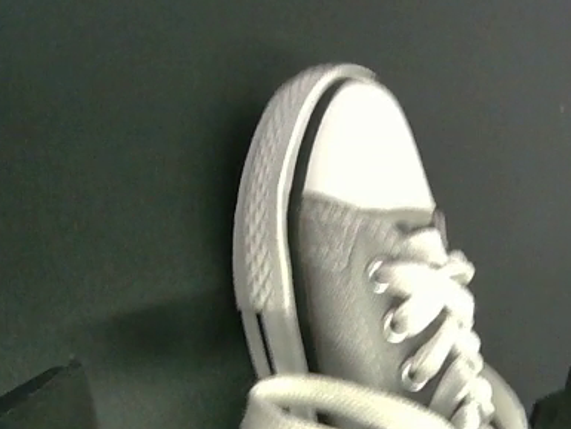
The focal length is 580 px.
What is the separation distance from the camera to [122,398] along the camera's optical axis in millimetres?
161

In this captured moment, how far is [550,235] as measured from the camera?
0.405 m

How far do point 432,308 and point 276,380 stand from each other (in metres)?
0.058

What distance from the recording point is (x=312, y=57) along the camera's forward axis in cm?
25.0

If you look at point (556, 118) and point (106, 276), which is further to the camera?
point (556, 118)

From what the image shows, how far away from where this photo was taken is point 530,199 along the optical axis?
392 millimetres

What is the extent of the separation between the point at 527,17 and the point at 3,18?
0.429 metres

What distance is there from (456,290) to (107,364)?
0.348 ft

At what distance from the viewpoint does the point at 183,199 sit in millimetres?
188

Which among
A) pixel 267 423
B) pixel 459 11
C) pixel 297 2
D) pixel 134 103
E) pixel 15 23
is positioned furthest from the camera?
pixel 459 11

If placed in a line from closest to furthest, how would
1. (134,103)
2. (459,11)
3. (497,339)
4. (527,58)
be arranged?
(134,103), (497,339), (459,11), (527,58)

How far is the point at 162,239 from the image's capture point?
18.0 centimetres

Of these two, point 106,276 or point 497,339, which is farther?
point 497,339

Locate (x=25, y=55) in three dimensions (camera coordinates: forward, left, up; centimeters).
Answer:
(16.0, 7.0, 4.3)

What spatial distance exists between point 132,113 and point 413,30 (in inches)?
7.71

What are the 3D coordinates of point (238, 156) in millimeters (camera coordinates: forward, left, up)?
(208, 17, 21)

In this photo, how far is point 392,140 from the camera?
20.5 centimetres

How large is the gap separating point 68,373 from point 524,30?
46.2 centimetres

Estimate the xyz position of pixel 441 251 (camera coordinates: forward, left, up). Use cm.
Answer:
(18.8, -5.1, -1.2)

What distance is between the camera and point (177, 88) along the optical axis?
19.5cm

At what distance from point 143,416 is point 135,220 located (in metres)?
0.055

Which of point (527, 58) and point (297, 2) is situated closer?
point (297, 2)

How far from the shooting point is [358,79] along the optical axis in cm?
20.3
